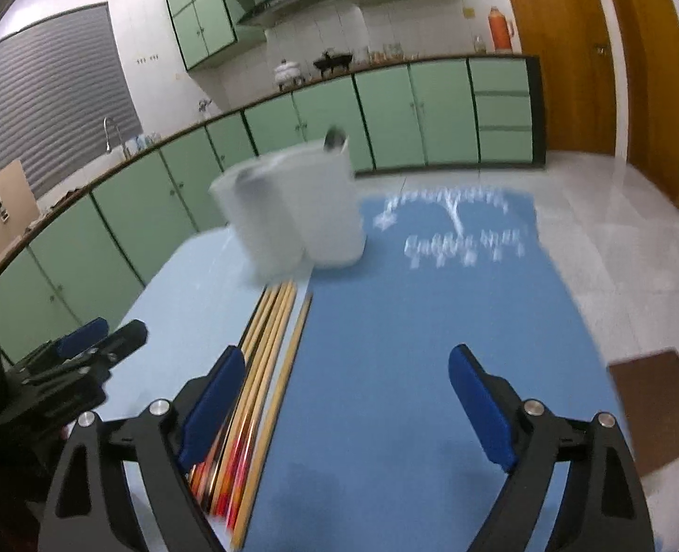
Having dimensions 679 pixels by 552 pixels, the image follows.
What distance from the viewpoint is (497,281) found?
232mm

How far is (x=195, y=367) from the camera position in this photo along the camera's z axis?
246 mm

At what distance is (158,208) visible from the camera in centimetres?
134.9

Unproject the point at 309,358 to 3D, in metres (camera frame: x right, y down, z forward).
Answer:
(-0.024, 0.066, 0.225)

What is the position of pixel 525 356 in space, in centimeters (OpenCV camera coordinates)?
(13.3, 5.8, 17.0)

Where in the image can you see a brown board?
(652, 408)

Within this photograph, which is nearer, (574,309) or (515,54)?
(574,309)

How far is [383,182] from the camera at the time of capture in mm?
1821

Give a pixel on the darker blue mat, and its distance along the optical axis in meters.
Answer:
(417, 319), 0.227 meters

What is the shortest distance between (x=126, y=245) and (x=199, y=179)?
65.1 centimetres

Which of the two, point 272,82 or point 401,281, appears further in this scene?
point 272,82

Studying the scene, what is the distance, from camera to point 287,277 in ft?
1.056

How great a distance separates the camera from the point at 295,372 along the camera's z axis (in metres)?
0.216

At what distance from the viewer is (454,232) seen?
30.5 cm

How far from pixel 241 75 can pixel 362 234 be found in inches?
110.75

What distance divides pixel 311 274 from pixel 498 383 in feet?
0.831

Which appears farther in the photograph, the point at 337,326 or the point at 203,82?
the point at 203,82

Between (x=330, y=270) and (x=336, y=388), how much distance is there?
0.144m

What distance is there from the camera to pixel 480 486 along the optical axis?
0.115m
